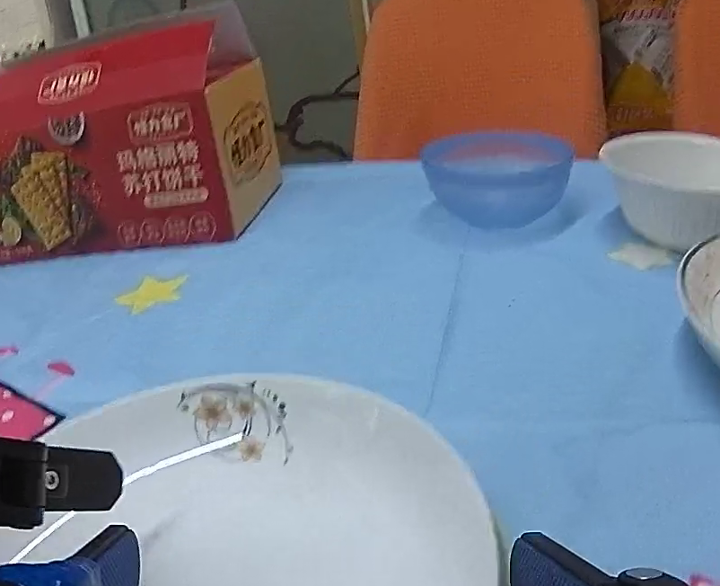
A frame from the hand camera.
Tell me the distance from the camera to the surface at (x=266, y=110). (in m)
Around 0.527 metres.
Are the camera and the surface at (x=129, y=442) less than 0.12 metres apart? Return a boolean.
false
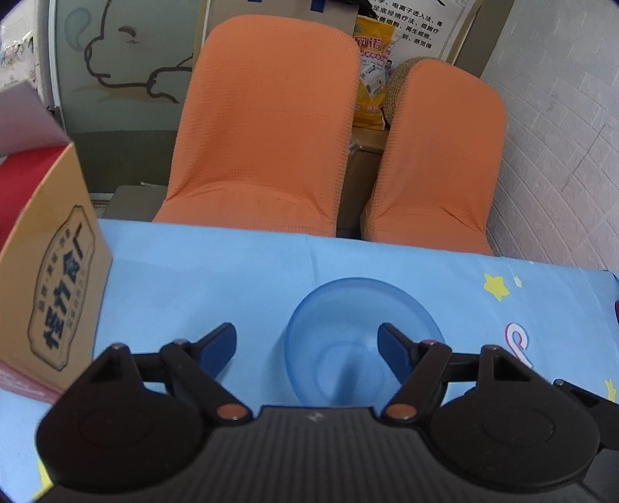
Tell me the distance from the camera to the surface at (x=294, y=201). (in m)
Around 0.642 metres.
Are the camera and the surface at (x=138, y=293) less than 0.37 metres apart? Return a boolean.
true
